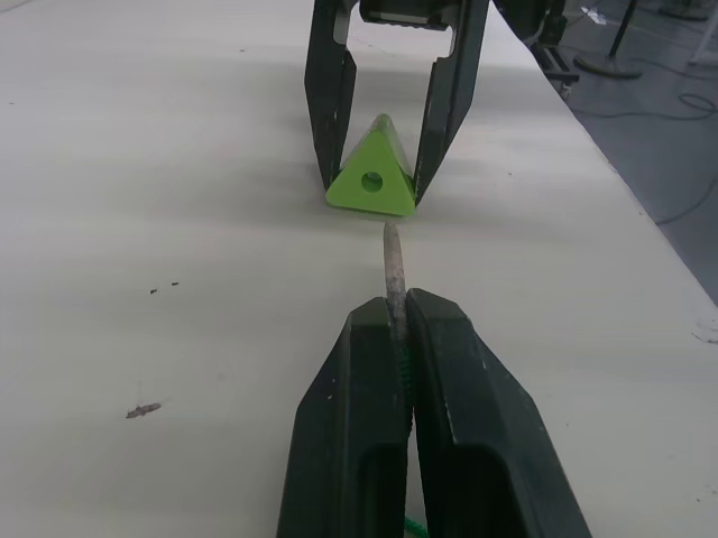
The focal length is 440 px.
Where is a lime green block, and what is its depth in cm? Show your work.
Pixel: (373, 182)
Endpoints: (368, 211), (382, 115)
Span in pixels = sqrt((382 - 368)**2 + (211 - 115)**2) = 97 px
Real span ~ 3.5 cm
Distance from the camera = focal length * real span / span in pixels = 440 * 3.5 / 97 = 15.9 cm
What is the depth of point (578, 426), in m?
0.105
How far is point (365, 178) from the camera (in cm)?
15.9
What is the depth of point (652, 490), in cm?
9.5
